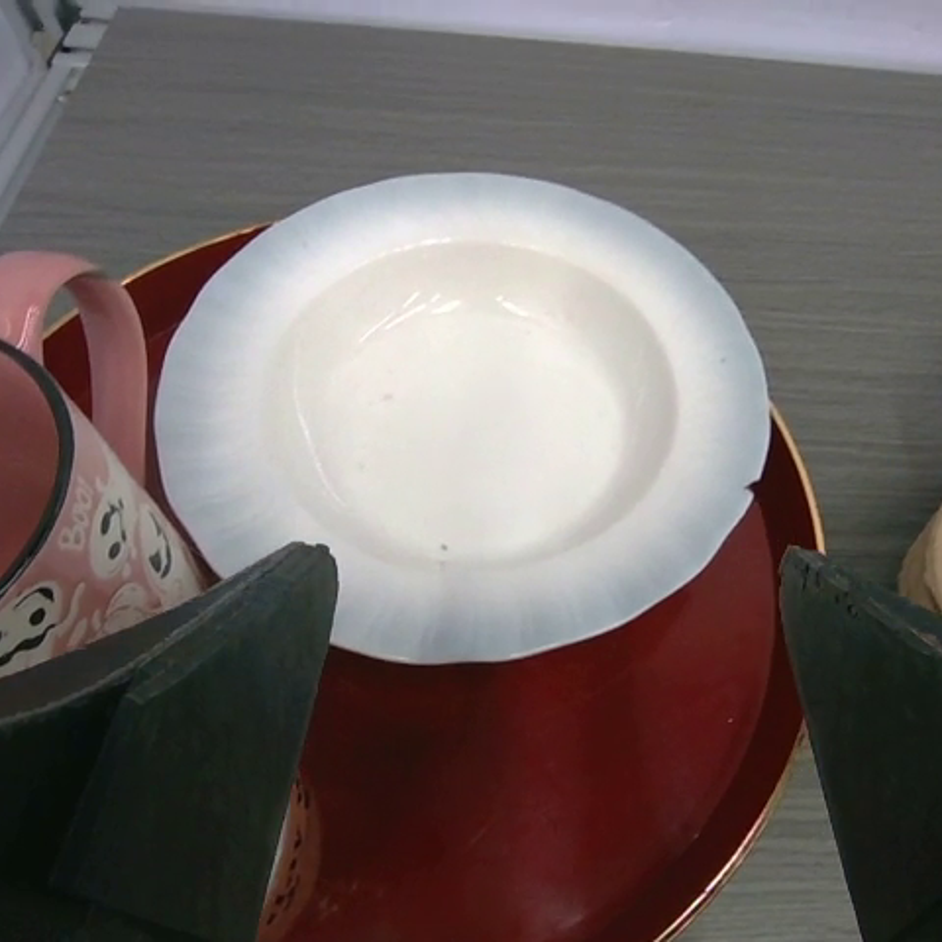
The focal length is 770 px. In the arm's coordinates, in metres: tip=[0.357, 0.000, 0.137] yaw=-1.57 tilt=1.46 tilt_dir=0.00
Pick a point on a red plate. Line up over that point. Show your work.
Red plate: at (575, 793)
Going straight down, the gripper lands at: (535, 731)
Offset right in the picture ≈ 0.013 m
Offset up in the picture ≈ -0.018 m
Picture right, in the arm's axes = (cos(yaw), sin(yaw)) = (cos(-1.57), sin(-1.57)) = (0.001, -1.000)
Picture up, in the arm's axes = (-sin(yaw), cos(yaw)) = (1.000, 0.001)
Move = offset right × picture right + offset up × picture up = 0.013 × (0.001, -1.000) + (-0.018) × (1.000, 0.001) = (-0.018, -0.013) m
New position = tip + move = (0.357, 0.000) + (-0.018, -0.013) = (0.339, -0.013) m
Length of the move = √((-0.018)² + (-0.013)²) = 0.022 m
Already lined up (within 0.02 m)? 0.022 ≥ 0.02, so no
